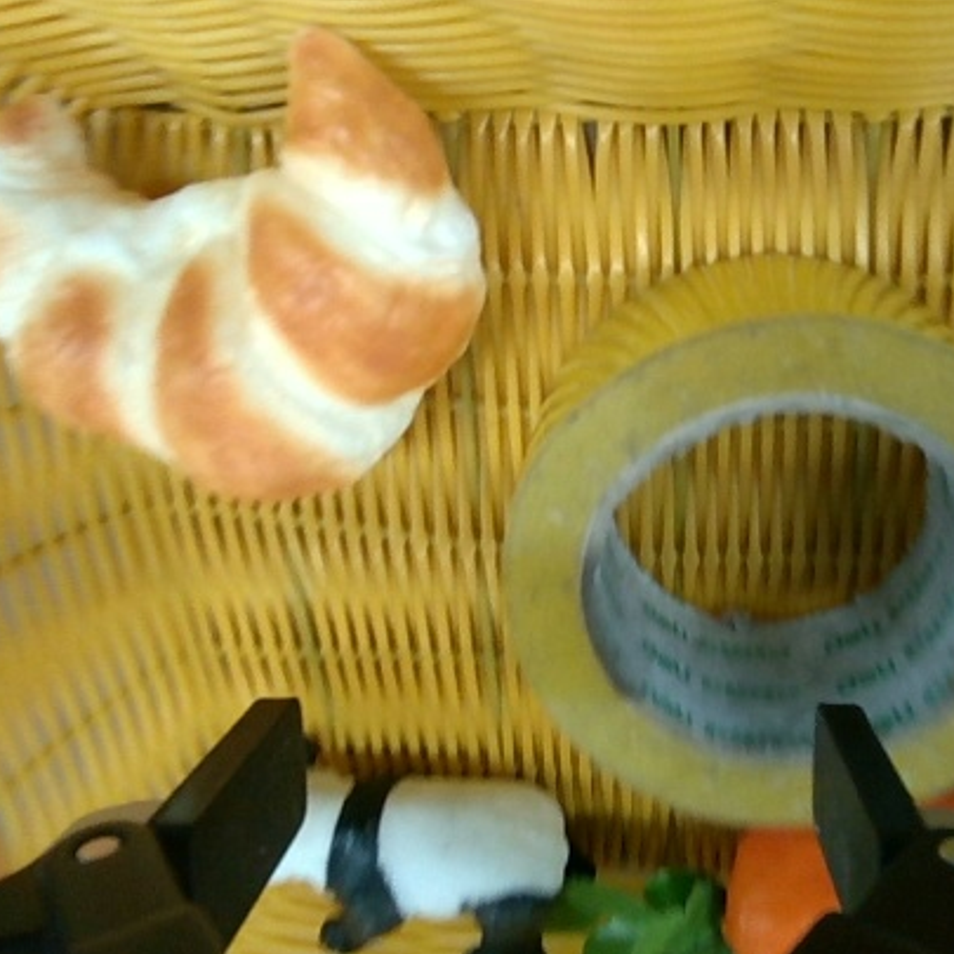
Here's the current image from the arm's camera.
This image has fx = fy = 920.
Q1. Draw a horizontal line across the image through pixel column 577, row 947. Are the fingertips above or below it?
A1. above

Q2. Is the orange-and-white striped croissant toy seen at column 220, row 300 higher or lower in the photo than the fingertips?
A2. higher

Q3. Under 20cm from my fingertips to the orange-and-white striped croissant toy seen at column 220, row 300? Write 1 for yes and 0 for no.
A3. 1

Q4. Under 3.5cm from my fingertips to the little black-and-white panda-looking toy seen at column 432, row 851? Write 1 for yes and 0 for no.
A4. 0

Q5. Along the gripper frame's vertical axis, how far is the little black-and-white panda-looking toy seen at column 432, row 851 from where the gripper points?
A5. 5.2cm down

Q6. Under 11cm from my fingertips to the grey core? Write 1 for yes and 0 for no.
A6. 1

